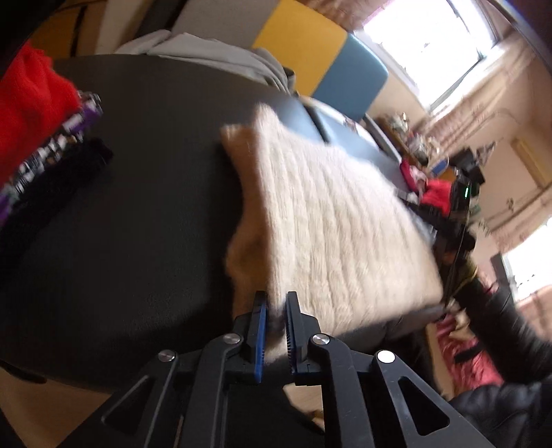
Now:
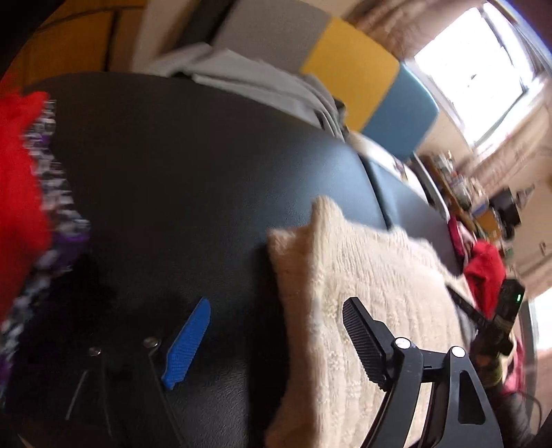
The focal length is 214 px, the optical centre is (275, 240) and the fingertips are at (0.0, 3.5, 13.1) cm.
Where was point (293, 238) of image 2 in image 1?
[239, 126]
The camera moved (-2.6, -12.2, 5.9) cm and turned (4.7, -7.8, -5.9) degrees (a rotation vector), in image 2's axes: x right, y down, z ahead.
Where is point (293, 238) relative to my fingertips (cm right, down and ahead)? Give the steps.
In image 1: (239, 126)
Lens distortion: too large to triangulate
Depth by eye ≈ 18.0 cm
Right of the camera = (x − centre x) × depth ÷ focal length = (293 − 275) × 18.0 ÷ 214 = 1.5 cm
Down from the camera = (y − centre y) × depth ÷ focal length = (238 − 240) × 18.0 ÷ 214 = -0.2 cm
Offset = (right, down, depth) − fingertips = (1.5, -0.2, 18.0) − (0.0, 3.5, 13.1) = (1.5, -3.7, 4.9) cm
Between the fingers? no
